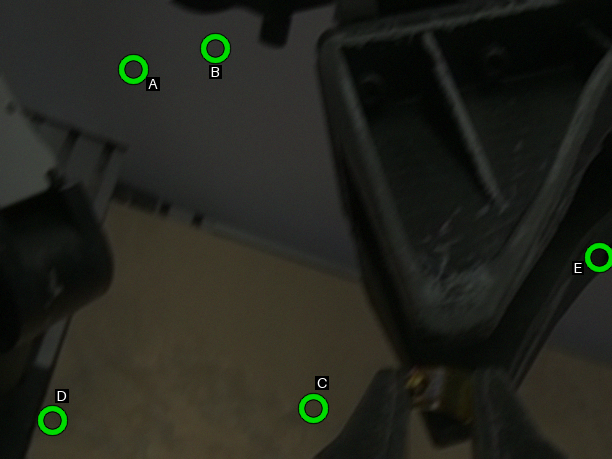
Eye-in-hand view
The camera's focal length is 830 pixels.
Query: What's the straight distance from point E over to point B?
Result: ~21.6 inches
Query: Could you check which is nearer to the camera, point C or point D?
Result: point D
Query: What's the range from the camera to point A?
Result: ~28.4 inches
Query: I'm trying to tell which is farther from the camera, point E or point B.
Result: point B
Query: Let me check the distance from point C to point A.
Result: ~12.5 inches
